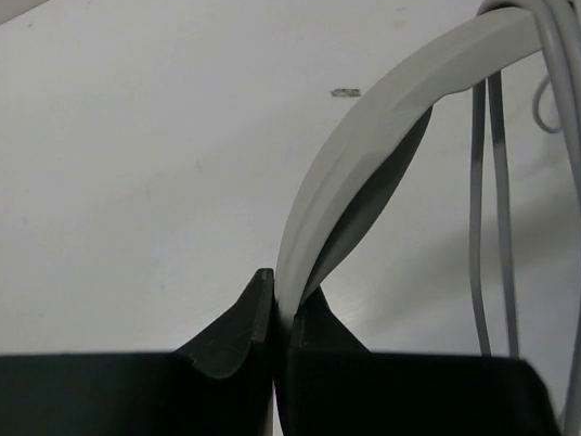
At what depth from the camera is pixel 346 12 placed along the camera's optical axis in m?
0.48

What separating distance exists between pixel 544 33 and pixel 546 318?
336mm

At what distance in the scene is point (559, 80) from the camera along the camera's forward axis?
0.10m

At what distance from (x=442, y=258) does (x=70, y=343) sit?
0.38 meters

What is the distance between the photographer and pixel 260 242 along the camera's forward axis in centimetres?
42.8

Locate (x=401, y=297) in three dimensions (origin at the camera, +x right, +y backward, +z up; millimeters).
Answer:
(103, -386, -73)

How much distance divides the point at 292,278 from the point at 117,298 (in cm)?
38.7

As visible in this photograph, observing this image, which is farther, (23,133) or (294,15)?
(23,133)

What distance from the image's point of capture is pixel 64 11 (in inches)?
22.00

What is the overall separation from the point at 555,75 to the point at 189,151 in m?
0.41

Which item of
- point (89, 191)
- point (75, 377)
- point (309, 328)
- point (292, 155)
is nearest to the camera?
point (75, 377)

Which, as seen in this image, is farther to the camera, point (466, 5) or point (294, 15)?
point (294, 15)

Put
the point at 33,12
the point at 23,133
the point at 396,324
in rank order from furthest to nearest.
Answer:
the point at 33,12 → the point at 23,133 → the point at 396,324

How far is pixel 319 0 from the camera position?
488mm

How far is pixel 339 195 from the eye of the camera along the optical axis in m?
0.10

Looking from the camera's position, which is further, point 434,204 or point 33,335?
point 33,335

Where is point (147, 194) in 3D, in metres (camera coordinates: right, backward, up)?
(-0.154, -0.467, 0.025)

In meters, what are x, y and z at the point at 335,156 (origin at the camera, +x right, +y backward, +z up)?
(0.011, -0.108, 0.015)

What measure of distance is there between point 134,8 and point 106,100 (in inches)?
4.96

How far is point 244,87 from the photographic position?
1.568ft

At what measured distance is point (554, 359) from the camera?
1.139 ft

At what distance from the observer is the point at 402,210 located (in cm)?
40.7

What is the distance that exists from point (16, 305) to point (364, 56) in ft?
1.51
